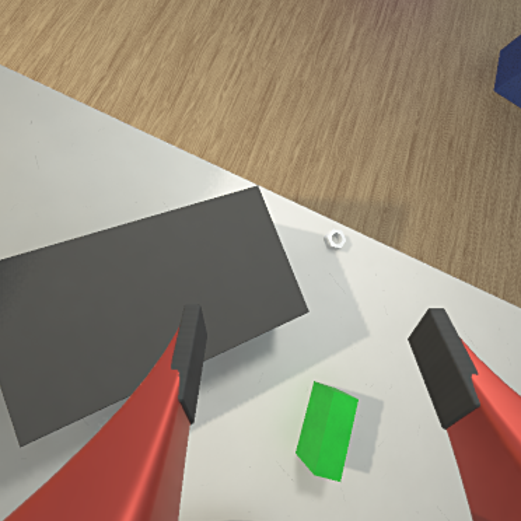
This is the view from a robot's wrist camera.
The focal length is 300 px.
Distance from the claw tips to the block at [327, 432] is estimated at 29.0 cm.
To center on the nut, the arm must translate right.
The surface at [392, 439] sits 41.2 cm from the gripper's fingertips.
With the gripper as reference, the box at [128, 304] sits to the left.
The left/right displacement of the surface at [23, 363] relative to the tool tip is 19.8 cm to the left.
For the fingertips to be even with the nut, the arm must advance 25.3 cm.
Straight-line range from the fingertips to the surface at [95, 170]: 35.8 cm.
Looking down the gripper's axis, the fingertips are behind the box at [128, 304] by 9.2 cm.
